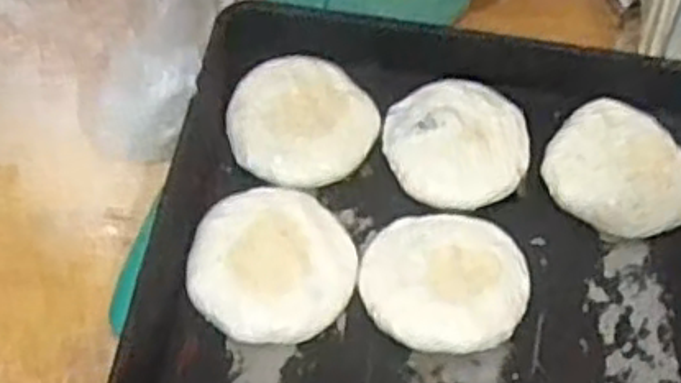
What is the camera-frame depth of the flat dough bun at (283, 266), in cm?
63.7
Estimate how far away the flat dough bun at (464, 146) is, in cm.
70.9
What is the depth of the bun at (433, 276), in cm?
64.6
